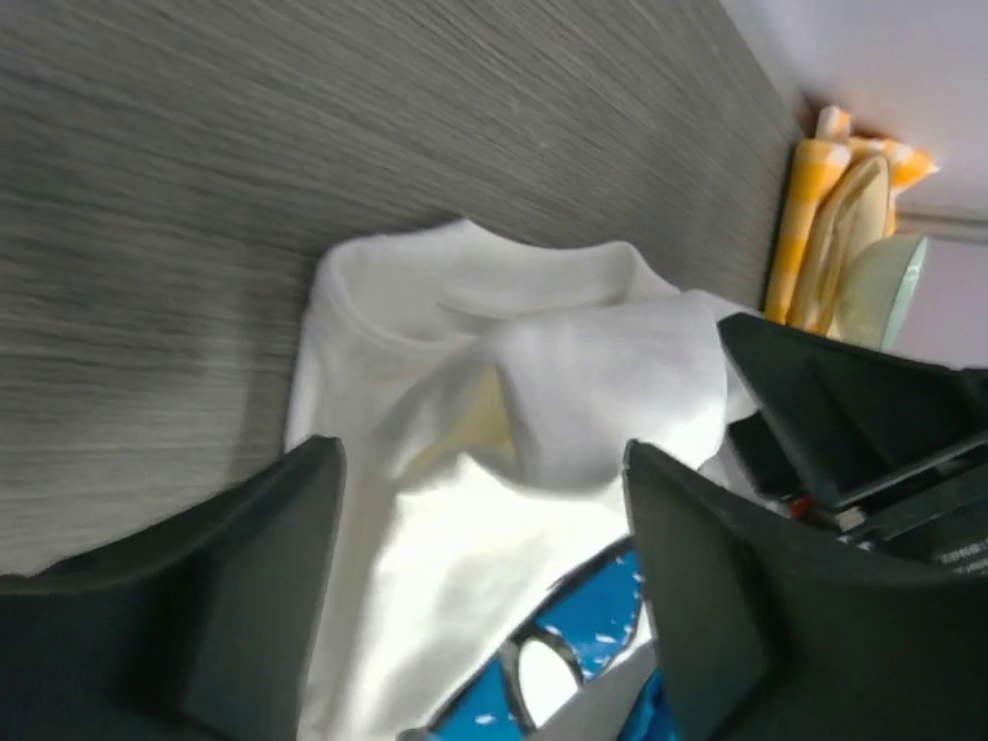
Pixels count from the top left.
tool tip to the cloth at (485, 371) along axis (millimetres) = 23
